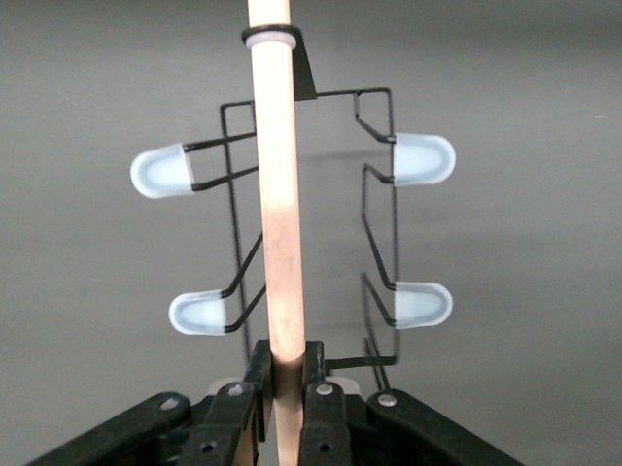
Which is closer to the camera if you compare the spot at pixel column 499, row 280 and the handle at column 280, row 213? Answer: The handle at column 280, row 213
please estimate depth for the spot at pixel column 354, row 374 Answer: 58.4 cm
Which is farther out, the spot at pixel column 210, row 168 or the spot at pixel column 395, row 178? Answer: The spot at pixel column 210, row 168
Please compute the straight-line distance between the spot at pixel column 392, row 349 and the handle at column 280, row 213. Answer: 50.1 cm
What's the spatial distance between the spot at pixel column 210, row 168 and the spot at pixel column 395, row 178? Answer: 40.4 cm
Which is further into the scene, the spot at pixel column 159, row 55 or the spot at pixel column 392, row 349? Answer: The spot at pixel column 392, row 349
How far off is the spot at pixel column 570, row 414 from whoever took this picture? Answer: 61.0 cm
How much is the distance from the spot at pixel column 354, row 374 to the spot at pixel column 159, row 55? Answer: 53.0 cm
